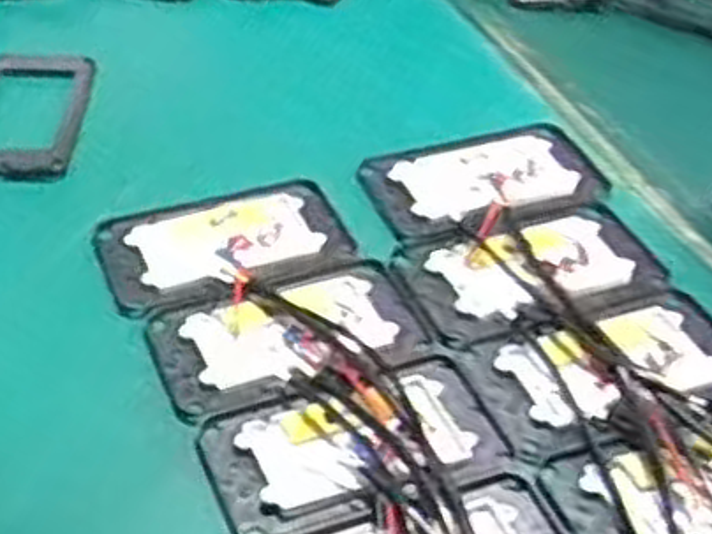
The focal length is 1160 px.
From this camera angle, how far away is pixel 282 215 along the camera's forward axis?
774mm

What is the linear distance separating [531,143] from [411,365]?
0.239 meters

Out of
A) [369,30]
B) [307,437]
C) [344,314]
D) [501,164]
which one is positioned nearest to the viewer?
[307,437]

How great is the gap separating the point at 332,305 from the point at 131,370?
12.9cm

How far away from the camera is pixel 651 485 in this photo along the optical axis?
63.6cm

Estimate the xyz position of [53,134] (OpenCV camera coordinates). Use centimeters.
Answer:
(-22.2, -9.7, 83.5)

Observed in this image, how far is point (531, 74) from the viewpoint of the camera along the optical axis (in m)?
0.945

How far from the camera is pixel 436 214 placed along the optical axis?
79.1cm

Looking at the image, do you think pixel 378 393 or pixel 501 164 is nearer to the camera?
pixel 378 393

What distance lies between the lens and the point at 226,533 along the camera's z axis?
0.594 m

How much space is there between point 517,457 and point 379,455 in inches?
3.04

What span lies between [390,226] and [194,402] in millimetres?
199

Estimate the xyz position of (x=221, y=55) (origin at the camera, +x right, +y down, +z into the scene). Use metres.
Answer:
(-0.109, -0.171, 0.929)

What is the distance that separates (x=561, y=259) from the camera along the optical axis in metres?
0.759

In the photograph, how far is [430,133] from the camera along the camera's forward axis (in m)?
0.918

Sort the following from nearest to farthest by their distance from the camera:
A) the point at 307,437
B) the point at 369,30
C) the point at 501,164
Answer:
the point at 307,437, the point at 501,164, the point at 369,30

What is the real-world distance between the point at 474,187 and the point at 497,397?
184 mm

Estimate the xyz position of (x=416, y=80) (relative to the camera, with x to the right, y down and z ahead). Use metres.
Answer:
(0.047, -0.148, 0.929)

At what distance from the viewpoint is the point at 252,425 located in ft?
2.106

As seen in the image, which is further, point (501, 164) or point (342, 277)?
point (501, 164)

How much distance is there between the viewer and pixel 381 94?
0.918 m

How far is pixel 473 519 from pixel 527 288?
0.179 metres

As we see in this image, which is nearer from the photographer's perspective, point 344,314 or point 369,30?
point 344,314
